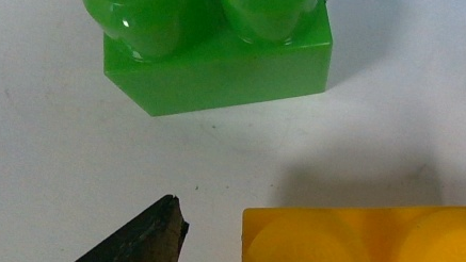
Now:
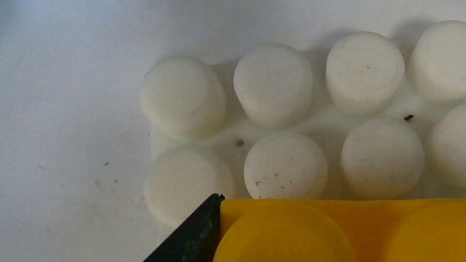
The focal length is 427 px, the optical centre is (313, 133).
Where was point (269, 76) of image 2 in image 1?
out of view
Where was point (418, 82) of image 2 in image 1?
out of view
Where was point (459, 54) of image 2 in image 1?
out of view
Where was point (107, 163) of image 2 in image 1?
out of view
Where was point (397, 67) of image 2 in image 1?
out of view
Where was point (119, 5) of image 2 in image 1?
out of view
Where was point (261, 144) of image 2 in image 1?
out of view
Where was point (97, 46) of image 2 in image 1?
out of view
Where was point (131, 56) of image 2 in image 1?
out of view
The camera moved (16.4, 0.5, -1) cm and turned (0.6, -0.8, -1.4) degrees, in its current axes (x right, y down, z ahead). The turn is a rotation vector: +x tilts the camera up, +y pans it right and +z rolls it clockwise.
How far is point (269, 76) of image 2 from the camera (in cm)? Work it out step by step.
In image 1: out of view, so can't triangulate
Estimated depth ≈ 14.3 cm
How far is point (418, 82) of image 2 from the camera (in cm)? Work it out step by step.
In image 1: out of view, so can't triangulate
Estimated depth ≈ 15.3 cm
